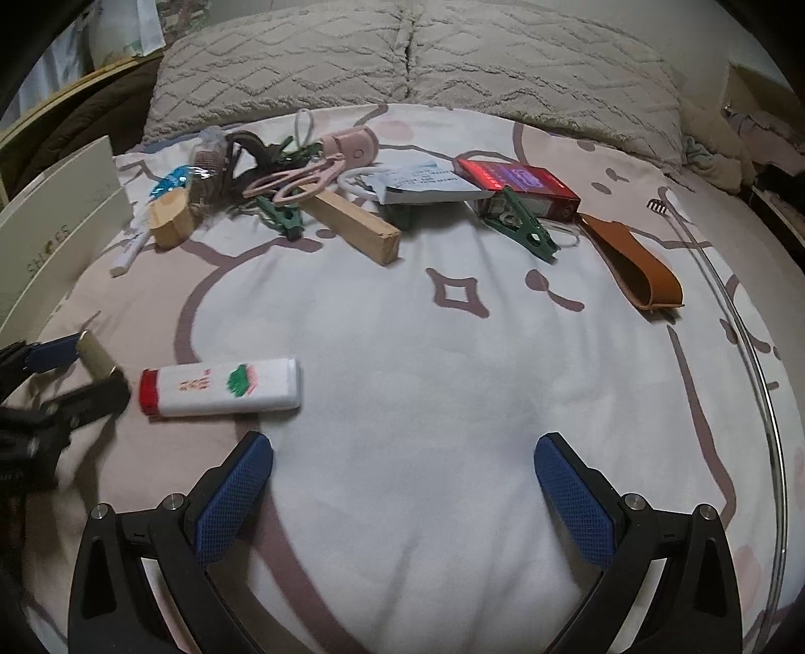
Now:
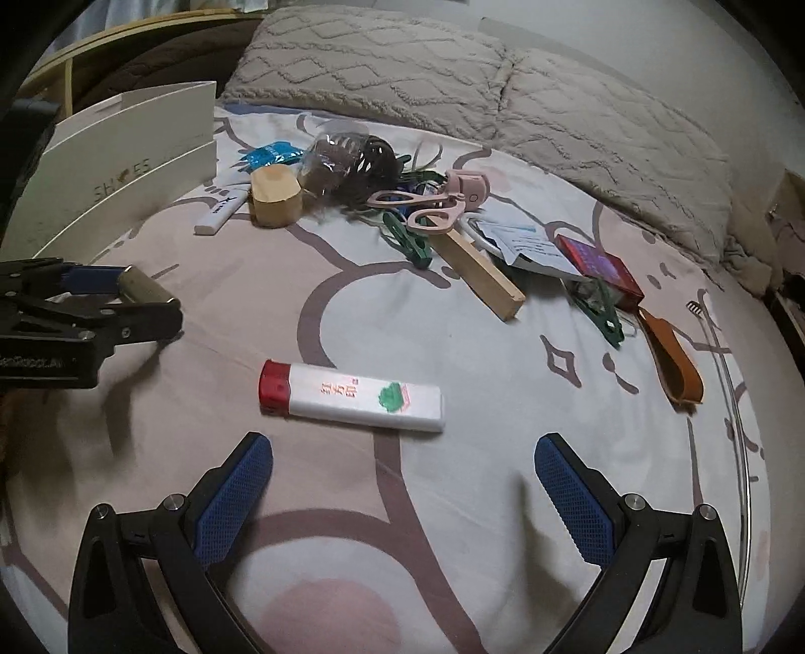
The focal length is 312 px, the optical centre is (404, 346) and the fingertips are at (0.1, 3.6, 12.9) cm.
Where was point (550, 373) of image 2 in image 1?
[440, 309]
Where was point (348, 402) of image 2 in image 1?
[202, 394]
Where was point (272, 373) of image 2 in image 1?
[147, 382]
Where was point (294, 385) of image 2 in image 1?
[160, 389]
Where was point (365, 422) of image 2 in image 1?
[223, 411]
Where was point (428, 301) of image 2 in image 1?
[293, 270]
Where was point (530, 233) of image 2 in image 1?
[426, 168]
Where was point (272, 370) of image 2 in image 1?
[147, 379]
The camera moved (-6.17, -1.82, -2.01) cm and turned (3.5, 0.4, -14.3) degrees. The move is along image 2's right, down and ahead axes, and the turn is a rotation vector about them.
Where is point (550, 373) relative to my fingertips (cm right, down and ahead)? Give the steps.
Match in image 1: (440, 309)
Lens distortion: too large to triangulate
Estimated depth: about 15.8 cm
Right of the camera: about 8.0 cm
Down from the camera: about 1.5 cm
Offset = (right, down, depth) - fingertips = (8.0, 1.5, 15.8) - (0.1, 3.6, 12.9) = (7.9, -2.1, 2.9) cm
Between the fingers? no
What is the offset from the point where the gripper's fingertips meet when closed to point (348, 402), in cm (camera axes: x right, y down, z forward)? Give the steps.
Match in image 1: (202, 394)
Lens distortion: too large to triangulate
Estimated depth: about 12.2 cm
Right of the camera = (x - centre x) * depth / focal length = (348 - 404) * 12.2 / 312 = -2.2 cm
Down from the camera = (y - centre y) * depth / focal length = (402 - 346) * 12.2 / 312 = 2.2 cm
Offset = (right, down, depth) - fingertips = (-2.2, 2.2, 12.2) - (0.1, 3.6, 12.9) = (-2.3, -1.4, -0.7) cm
Between the fingers? maybe
